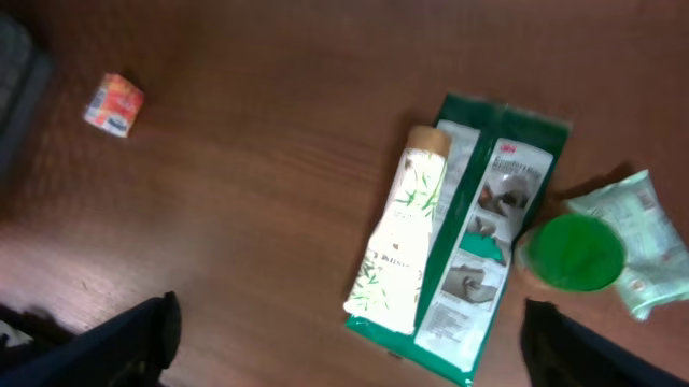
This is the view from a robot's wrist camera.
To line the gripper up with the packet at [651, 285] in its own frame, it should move 28 cm right and 13 cm down.
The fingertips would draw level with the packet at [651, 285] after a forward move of 18 cm.
